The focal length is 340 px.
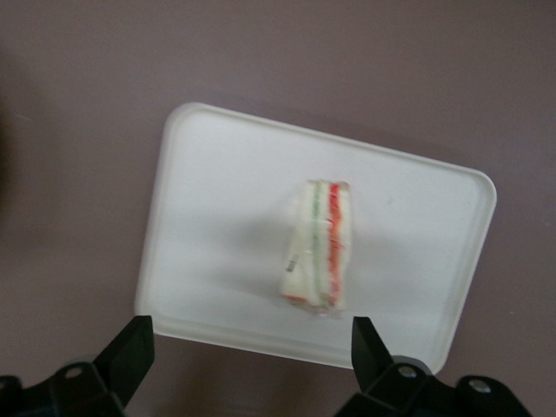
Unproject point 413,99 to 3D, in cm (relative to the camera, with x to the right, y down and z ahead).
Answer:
(14.8, -12.6, 37.2)

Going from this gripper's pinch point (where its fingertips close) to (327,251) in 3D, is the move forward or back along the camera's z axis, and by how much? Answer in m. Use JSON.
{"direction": "forward", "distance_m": 0.159}

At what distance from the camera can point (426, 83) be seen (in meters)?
0.370

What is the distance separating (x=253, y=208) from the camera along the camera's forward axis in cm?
38.2

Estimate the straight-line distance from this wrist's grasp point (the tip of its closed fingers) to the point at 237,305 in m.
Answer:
0.245

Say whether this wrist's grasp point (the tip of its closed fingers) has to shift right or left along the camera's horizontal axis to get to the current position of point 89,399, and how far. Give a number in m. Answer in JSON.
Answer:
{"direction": "left", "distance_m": 0.038}

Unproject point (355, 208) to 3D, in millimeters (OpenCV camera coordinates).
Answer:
(86, -6, 387)

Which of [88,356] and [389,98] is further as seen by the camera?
[88,356]

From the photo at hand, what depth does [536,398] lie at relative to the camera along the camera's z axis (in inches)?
17.21

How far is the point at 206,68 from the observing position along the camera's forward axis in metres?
0.359

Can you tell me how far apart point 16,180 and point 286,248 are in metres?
0.308

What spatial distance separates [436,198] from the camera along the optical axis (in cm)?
38.8

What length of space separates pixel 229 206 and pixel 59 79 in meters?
0.223

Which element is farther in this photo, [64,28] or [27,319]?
[27,319]

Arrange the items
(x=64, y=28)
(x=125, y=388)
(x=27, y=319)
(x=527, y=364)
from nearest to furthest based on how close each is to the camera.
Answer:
(x=125, y=388), (x=64, y=28), (x=27, y=319), (x=527, y=364)

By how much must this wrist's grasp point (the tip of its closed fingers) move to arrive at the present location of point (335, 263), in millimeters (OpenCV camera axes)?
(64, -5, 153)

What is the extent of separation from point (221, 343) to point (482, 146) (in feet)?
1.255

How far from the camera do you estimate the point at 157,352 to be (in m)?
0.407

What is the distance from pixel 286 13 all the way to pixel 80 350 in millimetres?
452

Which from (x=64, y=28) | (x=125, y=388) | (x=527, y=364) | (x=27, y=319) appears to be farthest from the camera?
(x=527, y=364)

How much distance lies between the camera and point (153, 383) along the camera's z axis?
1.354ft

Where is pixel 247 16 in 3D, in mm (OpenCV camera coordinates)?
(-35, -207, 352)

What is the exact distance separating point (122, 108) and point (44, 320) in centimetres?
26.4

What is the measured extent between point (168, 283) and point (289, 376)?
0.621ft

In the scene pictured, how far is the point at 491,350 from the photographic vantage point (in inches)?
16.68

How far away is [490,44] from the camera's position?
0.366 metres

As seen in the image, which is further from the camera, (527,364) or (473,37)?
(527,364)
